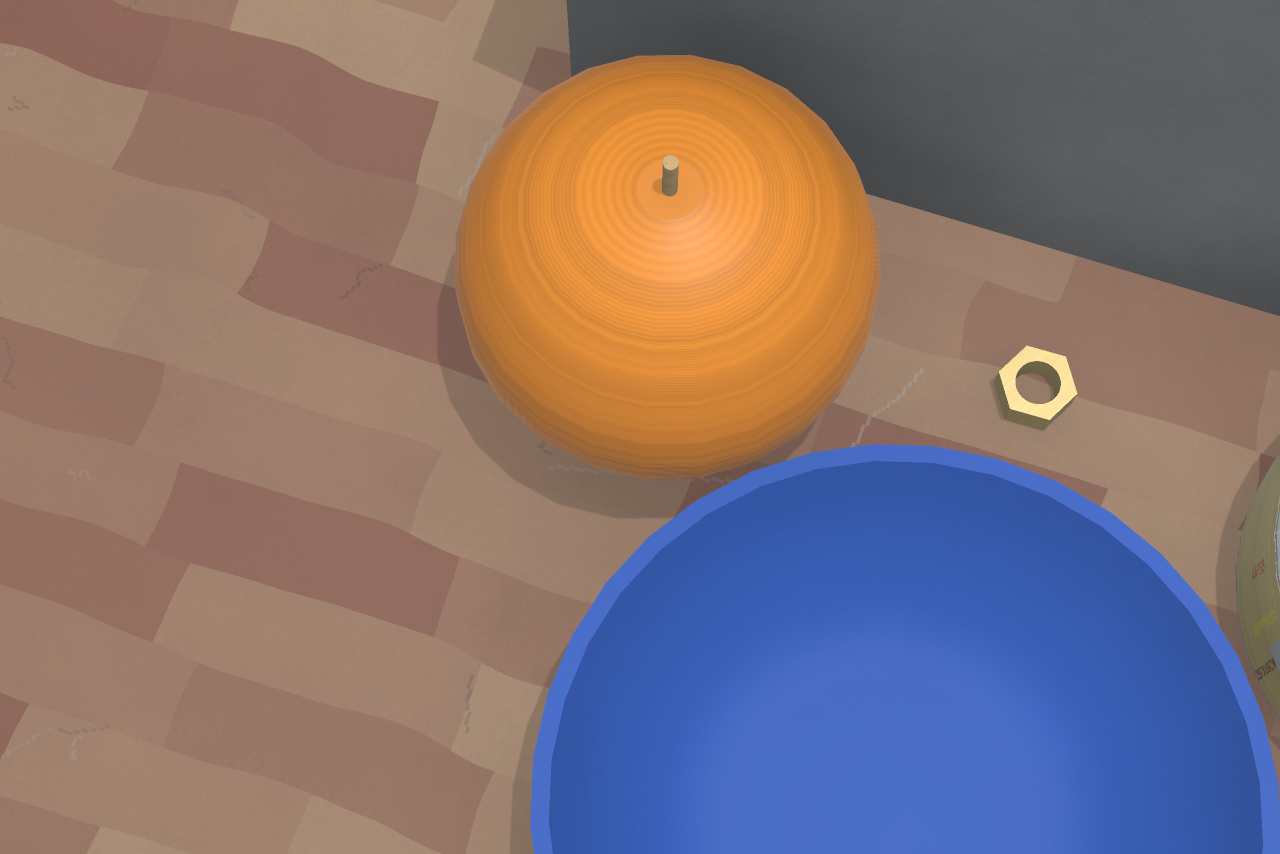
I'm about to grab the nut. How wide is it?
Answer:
1.5 cm
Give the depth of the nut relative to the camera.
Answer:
41.1 cm
